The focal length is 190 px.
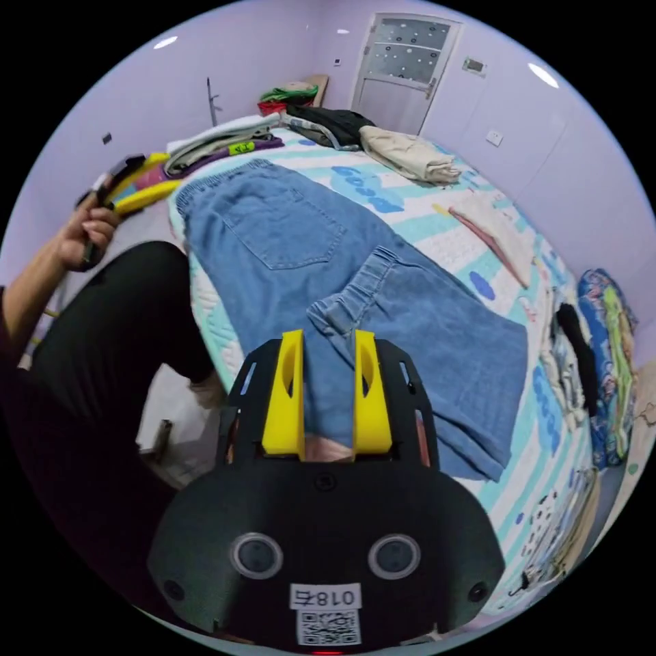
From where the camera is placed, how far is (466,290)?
0.852ft

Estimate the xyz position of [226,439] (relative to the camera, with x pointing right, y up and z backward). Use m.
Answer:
(-0.039, -0.039, -0.061)

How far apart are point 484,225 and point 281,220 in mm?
466

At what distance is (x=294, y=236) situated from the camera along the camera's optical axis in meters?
0.225

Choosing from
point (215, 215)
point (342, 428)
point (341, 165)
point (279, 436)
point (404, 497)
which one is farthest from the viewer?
point (341, 165)

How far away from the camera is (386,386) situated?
8.2 centimetres

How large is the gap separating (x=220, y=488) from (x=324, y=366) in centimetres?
13.5

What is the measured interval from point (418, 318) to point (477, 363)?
4.05 inches

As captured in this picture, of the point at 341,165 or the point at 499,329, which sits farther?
the point at 341,165

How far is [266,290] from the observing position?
0.642 ft

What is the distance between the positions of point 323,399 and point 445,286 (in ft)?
0.725

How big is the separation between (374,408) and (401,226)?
342 mm

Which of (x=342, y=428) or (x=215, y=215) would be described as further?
(x=215, y=215)

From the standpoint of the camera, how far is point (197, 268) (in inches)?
8.79

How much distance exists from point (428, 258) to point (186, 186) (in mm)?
429

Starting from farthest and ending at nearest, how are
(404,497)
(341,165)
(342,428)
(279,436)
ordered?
(341,165)
(342,428)
(279,436)
(404,497)

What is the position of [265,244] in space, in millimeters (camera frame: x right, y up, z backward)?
(-78, 110, -210)

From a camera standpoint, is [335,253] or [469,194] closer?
[335,253]

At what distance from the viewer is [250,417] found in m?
0.068

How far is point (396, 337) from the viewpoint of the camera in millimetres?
192

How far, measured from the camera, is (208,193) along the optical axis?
211 mm

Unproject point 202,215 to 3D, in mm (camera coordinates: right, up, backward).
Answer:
(-174, 163, -199)

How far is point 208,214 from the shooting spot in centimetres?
19.8
